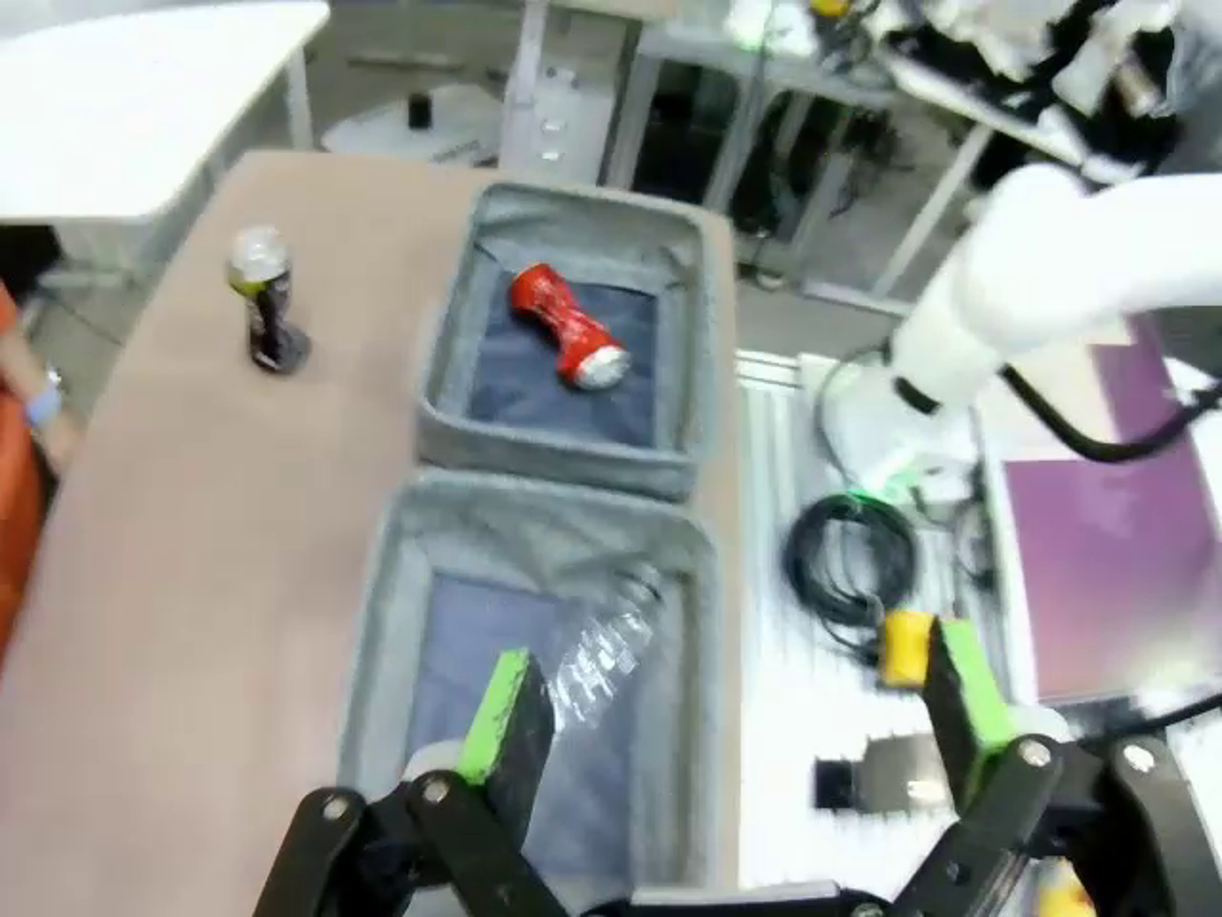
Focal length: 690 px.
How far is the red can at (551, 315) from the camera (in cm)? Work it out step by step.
Real size ~ 12.8 cm
Opposite edges: (518, 278), (613, 385)
Size in pixels = sqrt((613 - 518)**2 + (385 - 278)**2) = 143 px
Depth = focal length * real size / size in pixels = 690 * 12.8 / 143 = 61.8 cm
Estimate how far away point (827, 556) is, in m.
0.72
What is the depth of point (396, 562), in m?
0.46
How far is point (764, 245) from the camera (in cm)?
190.8
